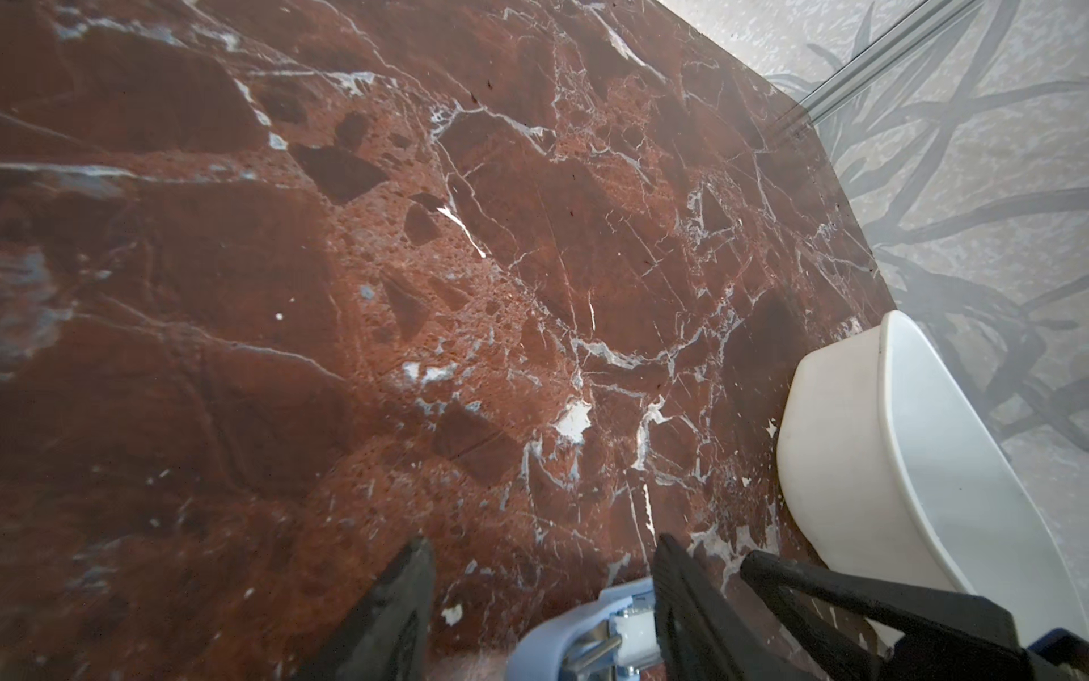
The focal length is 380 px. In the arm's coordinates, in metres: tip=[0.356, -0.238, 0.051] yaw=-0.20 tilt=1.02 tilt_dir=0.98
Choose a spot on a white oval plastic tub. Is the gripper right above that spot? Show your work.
White oval plastic tub: pixel (909, 504)
Where the gripper would land: (472, 554)
Error right in the picture ~ 0.178 m
Error up in the picture ~ 0.015 m
Picture right, in the arm's axes = (cos(yaw), sin(yaw)) = (cos(-0.20), sin(-0.20)) = (0.980, -0.199)
Picture up, in the arm's axes = (-sin(yaw), cos(yaw)) = (0.199, 0.980)
Move = error right * picture right + error up * picture up = 0.178 * (0.980, -0.199) + 0.015 * (0.199, 0.980) = (0.177, -0.021) m
Target = tip + move = (0.356, -0.238) + (0.177, -0.021) = (0.533, -0.259) m
Distance to move = sqrt(0.177**2 + (-0.021)**2) = 0.178 m
Lined up (within 0.02 m)? 0.178 >= 0.02, so no
